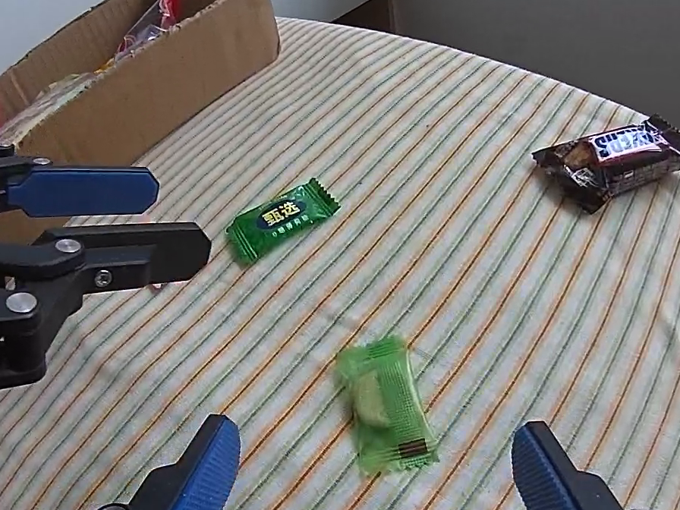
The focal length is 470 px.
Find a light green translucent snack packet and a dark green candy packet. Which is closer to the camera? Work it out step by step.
Light green translucent snack packet: pixel (391, 432), depth ~ 14.6 cm
Dark green candy packet: pixel (265, 226), depth ~ 19.5 cm
Comparison: 14.6 < 19.5
Closer to the camera: light green translucent snack packet
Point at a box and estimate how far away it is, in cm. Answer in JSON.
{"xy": [223, 38], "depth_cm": 23.7}
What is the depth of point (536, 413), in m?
0.146
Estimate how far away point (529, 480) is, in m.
0.101
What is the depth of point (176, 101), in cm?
24.0
